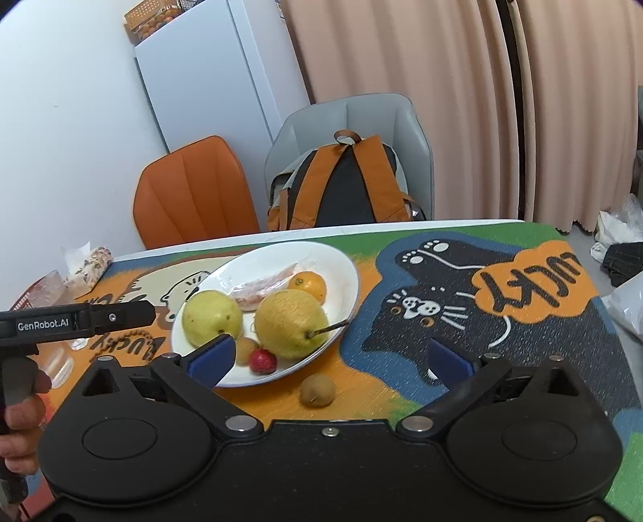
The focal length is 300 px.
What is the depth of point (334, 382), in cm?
24.0
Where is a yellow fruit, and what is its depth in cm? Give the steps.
Location: (289, 314)
Endpoints: (291, 289), (291, 358)
Size in pixels = 358 - 289 = 69 px
Physical size ≈ 5.5 cm
Distance = focal length × physical size / size in pixels = 300 × 5.5 / 69 = 23.9 cm
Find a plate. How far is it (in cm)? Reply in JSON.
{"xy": [324, 259], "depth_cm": 33.5}
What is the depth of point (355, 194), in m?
0.65
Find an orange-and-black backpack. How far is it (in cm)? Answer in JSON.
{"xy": [340, 184], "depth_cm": 66.9}
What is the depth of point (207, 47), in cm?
79.7
